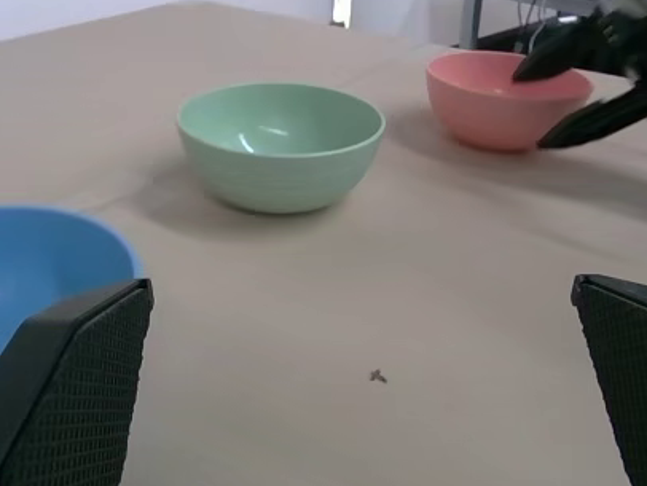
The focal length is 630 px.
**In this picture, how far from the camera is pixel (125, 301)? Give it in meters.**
about 0.089 m

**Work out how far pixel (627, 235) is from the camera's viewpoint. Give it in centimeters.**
about 39.9 cm

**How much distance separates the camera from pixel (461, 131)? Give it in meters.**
about 0.494 m

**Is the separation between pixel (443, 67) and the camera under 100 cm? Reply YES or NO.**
YES

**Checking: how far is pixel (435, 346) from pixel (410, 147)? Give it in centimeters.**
about 23.7 cm

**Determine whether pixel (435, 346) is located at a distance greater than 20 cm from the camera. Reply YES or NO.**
YES

